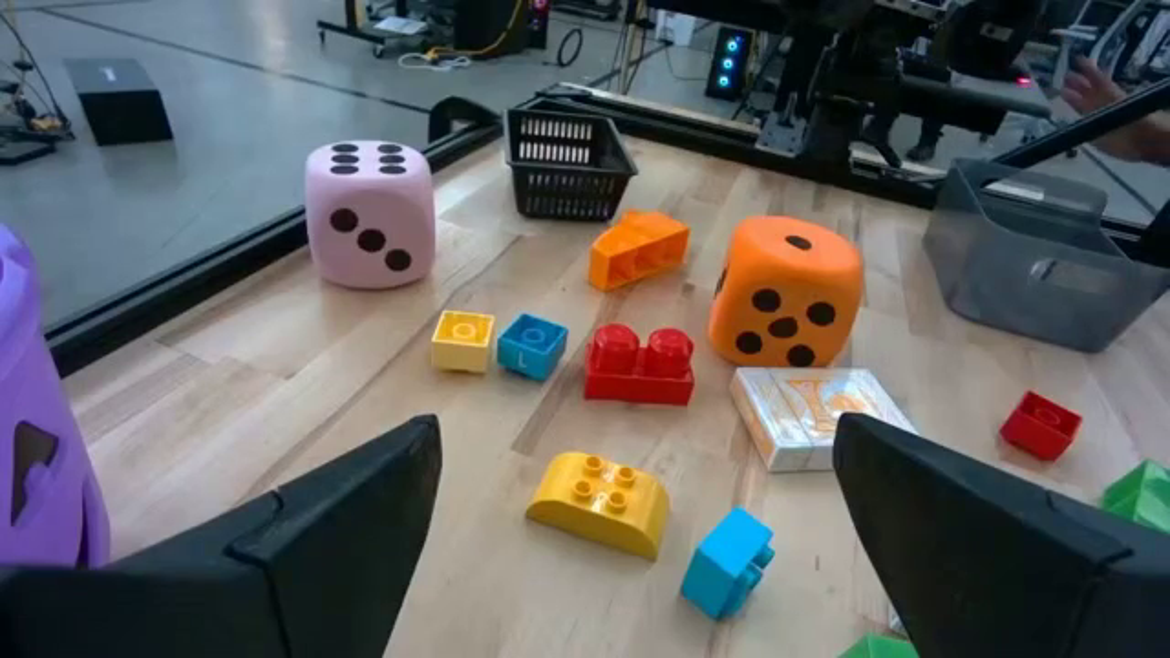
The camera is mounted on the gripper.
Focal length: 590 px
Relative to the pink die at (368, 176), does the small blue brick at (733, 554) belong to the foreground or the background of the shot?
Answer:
the foreground
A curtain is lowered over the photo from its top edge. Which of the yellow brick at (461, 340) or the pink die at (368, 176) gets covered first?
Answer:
the pink die
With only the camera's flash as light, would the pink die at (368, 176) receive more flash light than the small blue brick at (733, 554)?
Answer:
no
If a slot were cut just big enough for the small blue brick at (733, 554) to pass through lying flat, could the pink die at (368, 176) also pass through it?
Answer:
no
